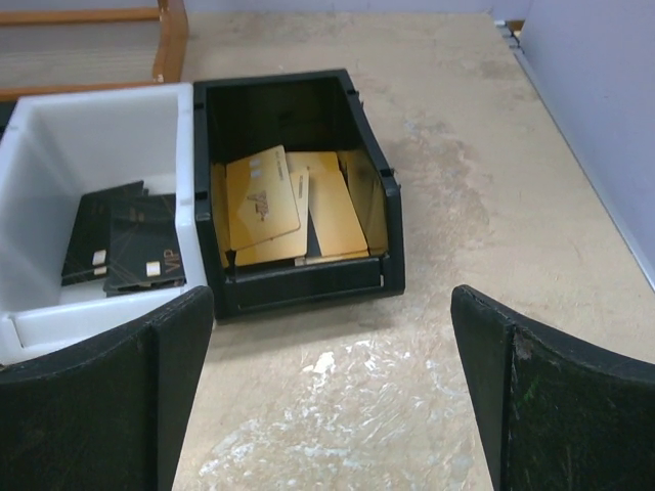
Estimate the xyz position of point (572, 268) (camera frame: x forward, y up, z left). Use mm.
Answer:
(305, -13, -182)

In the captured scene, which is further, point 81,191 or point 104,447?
point 81,191

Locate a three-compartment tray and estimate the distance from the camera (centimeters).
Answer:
(298, 281), 24.6 centimeters

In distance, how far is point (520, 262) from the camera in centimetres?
30.7

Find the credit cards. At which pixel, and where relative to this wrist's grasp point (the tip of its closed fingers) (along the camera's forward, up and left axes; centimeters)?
[277,210], offset (15.8, 4.7, 4.2)

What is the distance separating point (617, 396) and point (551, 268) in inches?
10.65

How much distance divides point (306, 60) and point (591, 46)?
1.015ft

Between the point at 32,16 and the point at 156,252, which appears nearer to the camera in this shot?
the point at 156,252

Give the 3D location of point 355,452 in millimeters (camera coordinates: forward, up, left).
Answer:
(227, -115, -12)

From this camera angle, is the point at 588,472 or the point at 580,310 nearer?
the point at 588,472

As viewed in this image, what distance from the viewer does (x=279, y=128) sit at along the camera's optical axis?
0.341m

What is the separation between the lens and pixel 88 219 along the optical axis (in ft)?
1.029

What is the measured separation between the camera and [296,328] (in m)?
0.271

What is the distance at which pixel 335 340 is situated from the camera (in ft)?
0.876

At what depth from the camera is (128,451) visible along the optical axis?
0.088m

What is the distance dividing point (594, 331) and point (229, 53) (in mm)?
469

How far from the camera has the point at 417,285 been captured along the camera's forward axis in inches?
11.54

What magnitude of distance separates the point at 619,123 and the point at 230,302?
39.6 centimetres

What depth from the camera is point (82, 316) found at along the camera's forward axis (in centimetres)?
22.6
